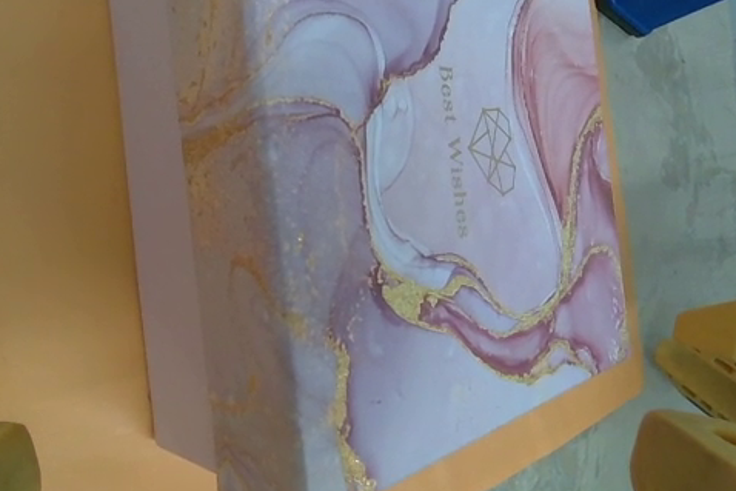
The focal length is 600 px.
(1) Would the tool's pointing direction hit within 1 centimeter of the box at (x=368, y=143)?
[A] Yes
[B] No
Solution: [B] No
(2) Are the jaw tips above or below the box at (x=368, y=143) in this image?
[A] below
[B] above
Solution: [A] below
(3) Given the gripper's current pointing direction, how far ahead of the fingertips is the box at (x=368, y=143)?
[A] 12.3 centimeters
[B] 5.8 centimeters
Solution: [B] 5.8 centimeters
